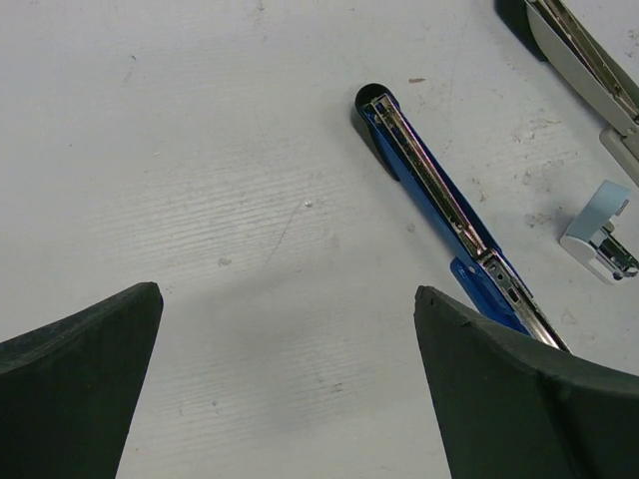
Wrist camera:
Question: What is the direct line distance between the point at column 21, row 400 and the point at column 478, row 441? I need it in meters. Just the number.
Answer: 0.093

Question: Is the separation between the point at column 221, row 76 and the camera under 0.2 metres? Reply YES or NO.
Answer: NO

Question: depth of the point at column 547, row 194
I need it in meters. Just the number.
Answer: 0.339

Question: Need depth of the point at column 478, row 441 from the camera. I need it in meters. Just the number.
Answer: 0.097

